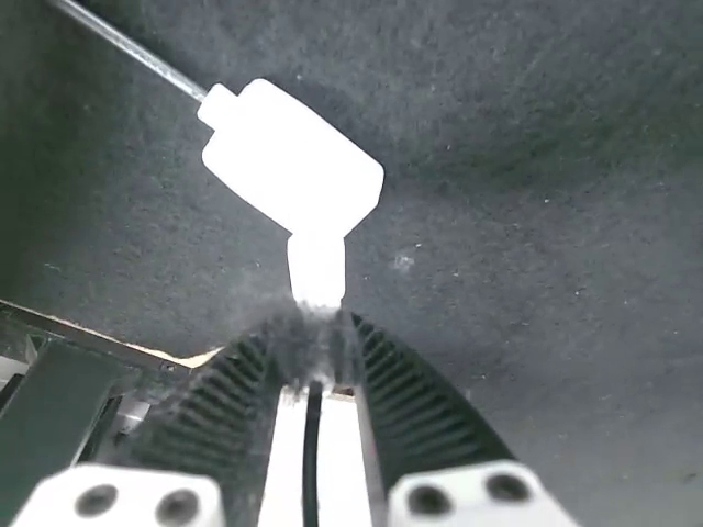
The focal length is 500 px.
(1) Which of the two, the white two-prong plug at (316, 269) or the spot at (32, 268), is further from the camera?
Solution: The spot at (32, 268)
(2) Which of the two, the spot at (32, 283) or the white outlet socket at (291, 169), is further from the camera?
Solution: The spot at (32, 283)
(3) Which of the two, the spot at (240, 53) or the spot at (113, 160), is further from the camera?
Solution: The spot at (113, 160)
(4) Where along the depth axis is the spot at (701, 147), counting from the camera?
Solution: ~5.8 inches
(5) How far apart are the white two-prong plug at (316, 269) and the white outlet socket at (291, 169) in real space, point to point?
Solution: ~1.4 inches
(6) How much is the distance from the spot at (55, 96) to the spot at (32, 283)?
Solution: ~3.9 inches
